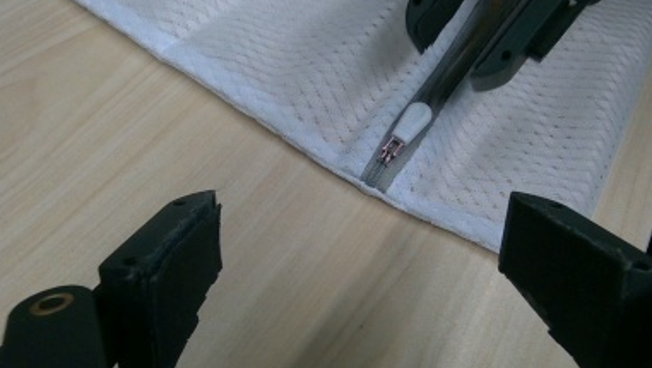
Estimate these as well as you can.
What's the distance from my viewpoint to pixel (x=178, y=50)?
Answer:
Roughly 175 millimetres
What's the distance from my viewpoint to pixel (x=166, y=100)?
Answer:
Roughly 166 millimetres
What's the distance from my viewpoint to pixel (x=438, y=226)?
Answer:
Roughly 151 millimetres
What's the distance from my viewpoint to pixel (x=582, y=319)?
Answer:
Roughly 72 millimetres
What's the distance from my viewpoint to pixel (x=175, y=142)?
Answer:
Roughly 158 millimetres
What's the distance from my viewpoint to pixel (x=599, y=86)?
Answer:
Roughly 188 millimetres
